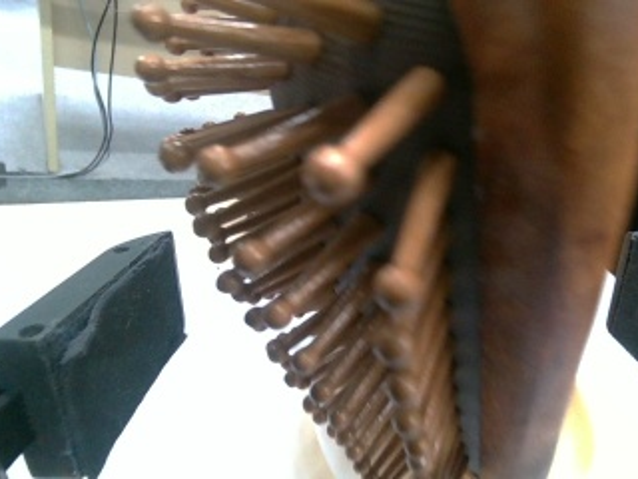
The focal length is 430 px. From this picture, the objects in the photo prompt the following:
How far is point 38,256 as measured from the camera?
26.7cm

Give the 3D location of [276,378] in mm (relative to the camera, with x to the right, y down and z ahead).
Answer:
(-22, 74, 231)

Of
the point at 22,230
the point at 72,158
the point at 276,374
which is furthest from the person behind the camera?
the point at 72,158

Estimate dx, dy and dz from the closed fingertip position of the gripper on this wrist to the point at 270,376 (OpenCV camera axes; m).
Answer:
(-0.044, 0.066, 0.119)

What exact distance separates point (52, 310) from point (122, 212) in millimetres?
279

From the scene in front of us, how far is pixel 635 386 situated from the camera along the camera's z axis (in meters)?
0.309

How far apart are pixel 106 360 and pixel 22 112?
1.874 meters

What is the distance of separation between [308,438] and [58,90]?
139.4 centimetres

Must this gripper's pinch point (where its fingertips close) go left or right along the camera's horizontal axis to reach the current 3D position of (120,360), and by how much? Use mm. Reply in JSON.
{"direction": "left", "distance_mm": 50}

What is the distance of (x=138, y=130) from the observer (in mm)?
1465

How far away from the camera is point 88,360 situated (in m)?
0.064

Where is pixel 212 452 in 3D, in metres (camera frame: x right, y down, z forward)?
(-0.046, 0.093, 0.192)

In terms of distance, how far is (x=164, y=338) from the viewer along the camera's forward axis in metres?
0.088

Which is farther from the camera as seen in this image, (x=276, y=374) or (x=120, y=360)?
(x=276, y=374)

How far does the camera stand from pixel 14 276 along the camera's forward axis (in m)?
0.247

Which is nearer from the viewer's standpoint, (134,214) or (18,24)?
(134,214)

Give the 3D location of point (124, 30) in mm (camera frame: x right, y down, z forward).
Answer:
(-516, -556, 1178)

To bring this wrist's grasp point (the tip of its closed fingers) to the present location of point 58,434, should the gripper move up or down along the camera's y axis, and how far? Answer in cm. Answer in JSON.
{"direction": "down", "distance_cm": 2.0}

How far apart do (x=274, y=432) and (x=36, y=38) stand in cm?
250.8

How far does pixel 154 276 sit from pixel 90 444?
30mm

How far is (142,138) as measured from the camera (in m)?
1.493

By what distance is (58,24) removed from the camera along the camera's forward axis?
1.139 meters

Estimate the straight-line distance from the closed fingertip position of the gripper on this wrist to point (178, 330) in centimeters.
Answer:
5.3

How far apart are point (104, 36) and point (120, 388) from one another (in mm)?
1348

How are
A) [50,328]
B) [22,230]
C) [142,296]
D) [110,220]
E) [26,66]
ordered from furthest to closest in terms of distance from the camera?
[26,66] > [110,220] > [22,230] > [142,296] > [50,328]

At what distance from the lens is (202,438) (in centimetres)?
19.6

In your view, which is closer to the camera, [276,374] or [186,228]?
[276,374]
